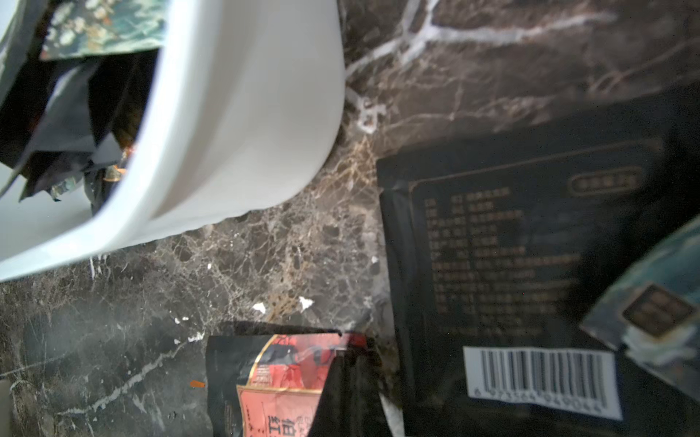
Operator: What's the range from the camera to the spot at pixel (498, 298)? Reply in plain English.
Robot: The distance from the camera to the spot at pixel (498, 298) is 2.8 inches.
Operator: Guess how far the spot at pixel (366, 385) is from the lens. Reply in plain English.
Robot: The distance between the lens and the spot at pixel (366, 385) is 2.9 inches.
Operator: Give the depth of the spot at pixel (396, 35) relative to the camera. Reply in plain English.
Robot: The spot at pixel (396, 35) is at a depth of 3.3 inches.
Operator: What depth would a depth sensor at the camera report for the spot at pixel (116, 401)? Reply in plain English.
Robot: Seen from the camera, the spot at pixel (116, 401) lies at a depth of 7.9 inches.
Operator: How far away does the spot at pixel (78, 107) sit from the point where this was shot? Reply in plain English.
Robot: The distance from the camera to the spot at pixel (78, 107) is 3.1 inches.
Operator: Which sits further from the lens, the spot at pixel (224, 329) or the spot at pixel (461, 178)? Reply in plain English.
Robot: Out of the spot at pixel (461, 178) and the spot at pixel (224, 329), the one further from the camera is the spot at pixel (224, 329).
